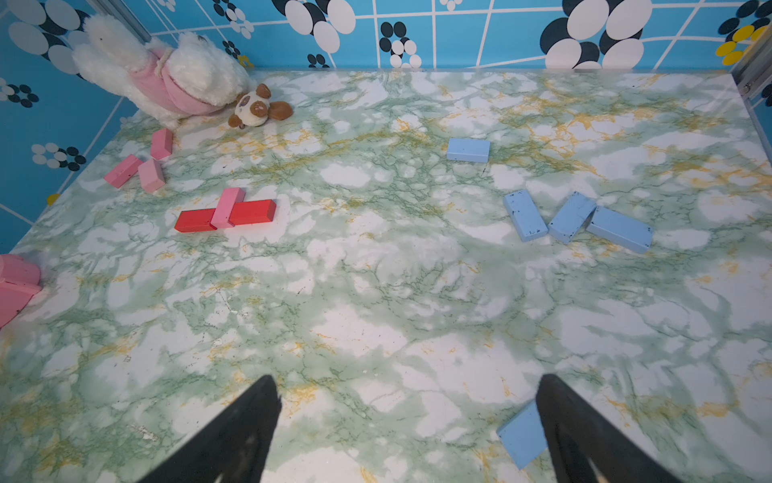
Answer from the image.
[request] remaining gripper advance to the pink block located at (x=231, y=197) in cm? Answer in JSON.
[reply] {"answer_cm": 33.4}
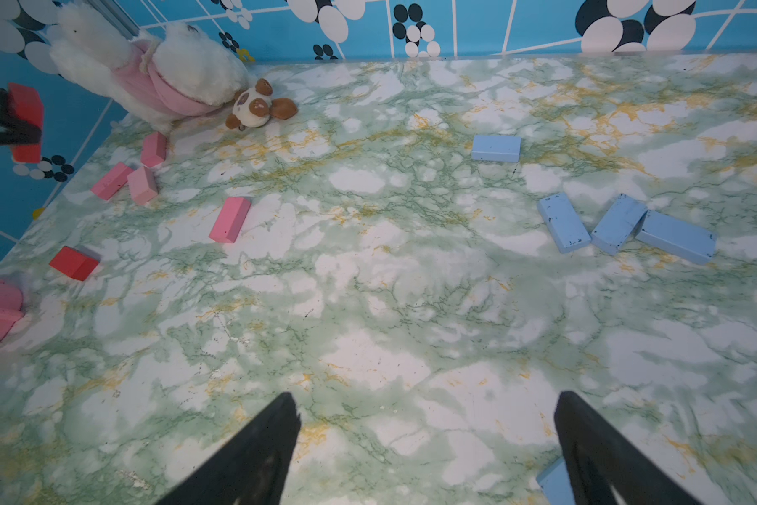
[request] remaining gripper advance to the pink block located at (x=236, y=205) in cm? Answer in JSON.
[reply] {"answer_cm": 30.3}
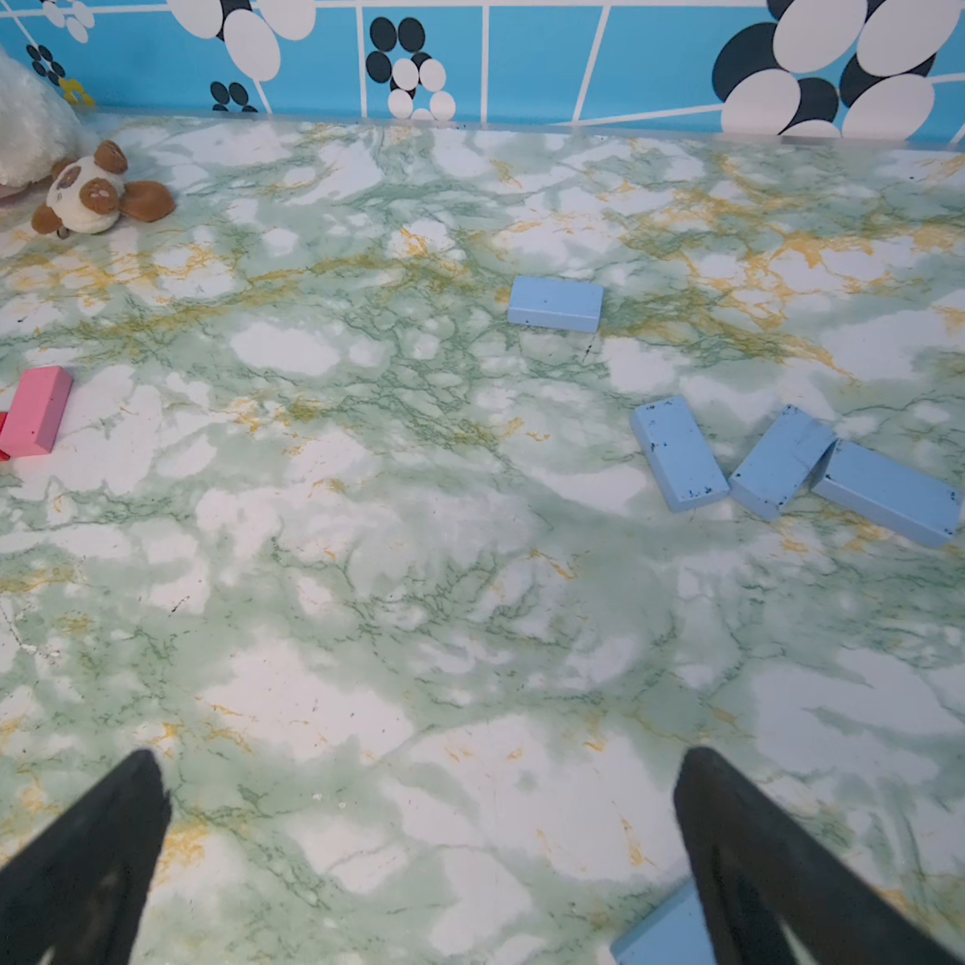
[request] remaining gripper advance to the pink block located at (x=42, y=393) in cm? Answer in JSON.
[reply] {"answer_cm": 29.3}
